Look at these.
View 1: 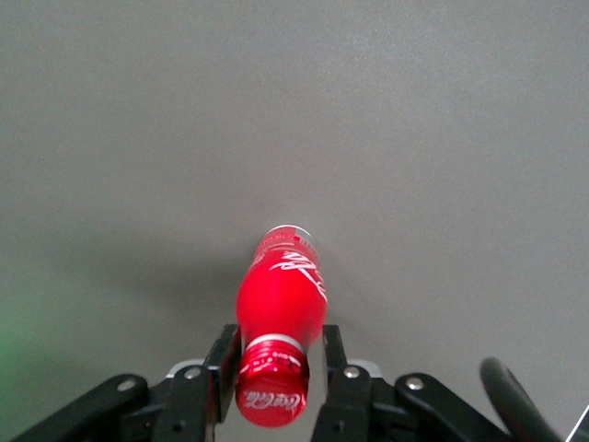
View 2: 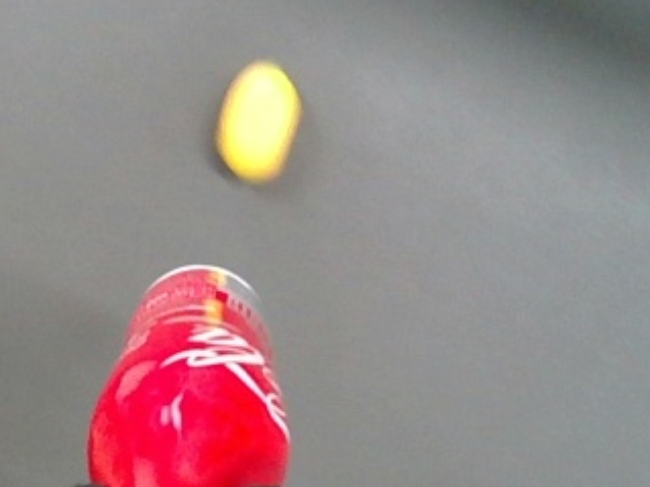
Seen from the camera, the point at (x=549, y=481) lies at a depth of 26.4 inches.
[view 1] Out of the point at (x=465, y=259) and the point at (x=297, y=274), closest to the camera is the point at (x=297, y=274).
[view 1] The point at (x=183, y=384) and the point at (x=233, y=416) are 10.8 inches apart.
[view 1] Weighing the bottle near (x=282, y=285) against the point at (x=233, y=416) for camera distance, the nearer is the bottle near (x=282, y=285).
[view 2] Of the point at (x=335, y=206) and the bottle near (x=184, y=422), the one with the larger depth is the point at (x=335, y=206).
